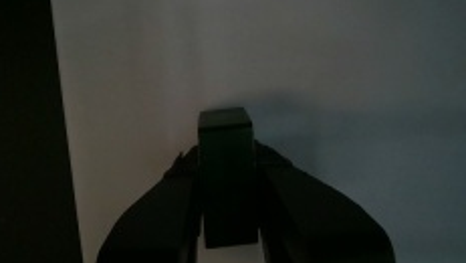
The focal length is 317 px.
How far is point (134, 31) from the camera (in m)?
0.147
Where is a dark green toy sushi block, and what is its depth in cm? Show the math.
Location: (226, 149)
Edge pixels: (200, 179), (255, 177)
Size in the image = sqrt((255 - 200)**2 + (179 - 177)**2) = 55 px
Actual size ~ 2.0 cm
Depth = focal length * actual size / size in the image = 317 * 2.0 / 55 = 11.5 cm
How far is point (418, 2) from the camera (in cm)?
13.5
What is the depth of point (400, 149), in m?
0.143
